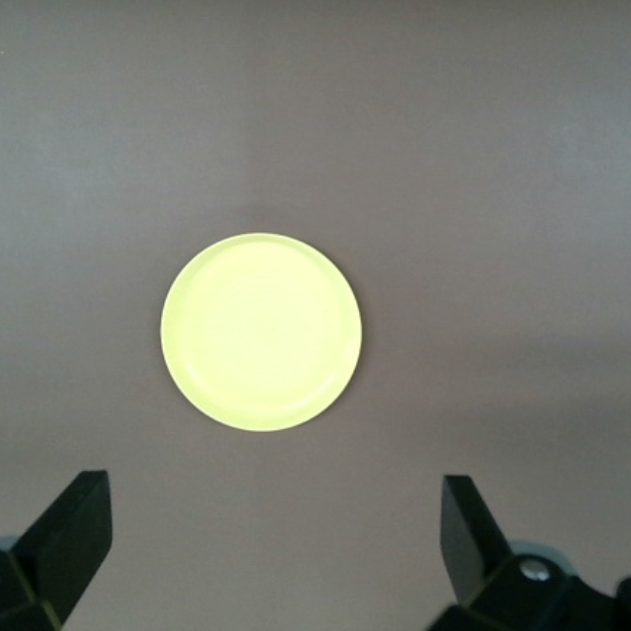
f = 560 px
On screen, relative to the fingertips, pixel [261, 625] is lower.
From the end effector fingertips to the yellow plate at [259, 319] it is 0.373 meters.
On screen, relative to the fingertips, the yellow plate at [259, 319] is higher.
